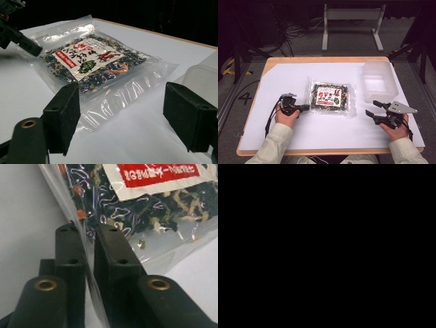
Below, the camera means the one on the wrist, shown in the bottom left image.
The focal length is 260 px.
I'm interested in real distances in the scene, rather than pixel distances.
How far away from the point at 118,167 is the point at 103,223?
33 millimetres

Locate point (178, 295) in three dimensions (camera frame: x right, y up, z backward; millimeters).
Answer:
(18, -13, -72)

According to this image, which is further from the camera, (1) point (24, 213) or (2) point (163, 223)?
(2) point (163, 223)

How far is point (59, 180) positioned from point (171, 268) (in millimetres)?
86

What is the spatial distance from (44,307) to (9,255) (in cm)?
4.5

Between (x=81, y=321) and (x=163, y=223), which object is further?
(x=163, y=223)

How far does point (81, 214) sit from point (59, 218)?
0.021 m

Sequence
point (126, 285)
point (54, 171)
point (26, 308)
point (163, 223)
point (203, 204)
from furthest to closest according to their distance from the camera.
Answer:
point (203, 204) → point (163, 223) → point (54, 171) → point (126, 285) → point (26, 308)

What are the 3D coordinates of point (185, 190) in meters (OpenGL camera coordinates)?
(0.046, 0.034, -0.166)

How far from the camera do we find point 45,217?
0.380ft

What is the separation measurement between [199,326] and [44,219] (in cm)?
7.9

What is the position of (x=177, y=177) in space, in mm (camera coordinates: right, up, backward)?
(40, 41, -163)

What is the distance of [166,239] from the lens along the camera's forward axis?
138 mm

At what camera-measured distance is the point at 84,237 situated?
0.336 feet

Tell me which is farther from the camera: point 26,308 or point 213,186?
point 213,186

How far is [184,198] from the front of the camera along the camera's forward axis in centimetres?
16.2

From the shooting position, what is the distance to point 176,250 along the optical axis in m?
0.149

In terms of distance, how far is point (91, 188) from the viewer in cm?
10.9

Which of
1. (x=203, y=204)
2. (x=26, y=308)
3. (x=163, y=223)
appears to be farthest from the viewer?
(x=203, y=204)

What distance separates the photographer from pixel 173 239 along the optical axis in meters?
0.143

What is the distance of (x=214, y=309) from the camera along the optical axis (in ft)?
0.547

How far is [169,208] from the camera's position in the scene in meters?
0.147
